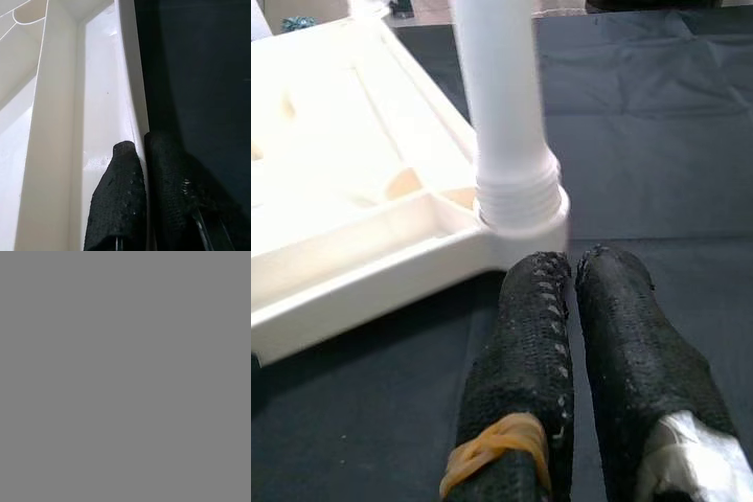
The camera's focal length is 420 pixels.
camera-nearest of pixel (x=568, y=119) and pixel (x=532, y=116): pixel (x=532, y=116)
camera-nearest of pixel (x=686, y=149) and pixel (x=395, y=403): pixel (x=395, y=403)
camera-nearest of pixel (x=307, y=463) and pixel (x=624, y=327): pixel (x=624, y=327)
distance from camera to pixel (x=684, y=87) (millimetres): 414
